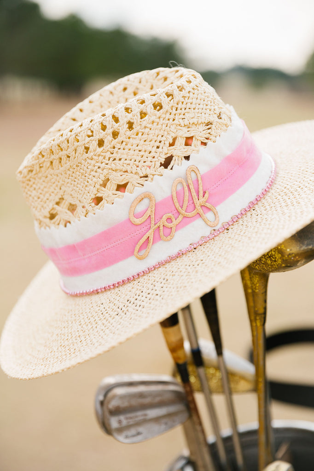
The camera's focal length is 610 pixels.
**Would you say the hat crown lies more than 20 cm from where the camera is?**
Yes

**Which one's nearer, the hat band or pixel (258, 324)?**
The hat band

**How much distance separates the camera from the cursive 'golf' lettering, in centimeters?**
Approx. 43.1 cm

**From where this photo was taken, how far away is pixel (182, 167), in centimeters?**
Approx. 42.9 cm

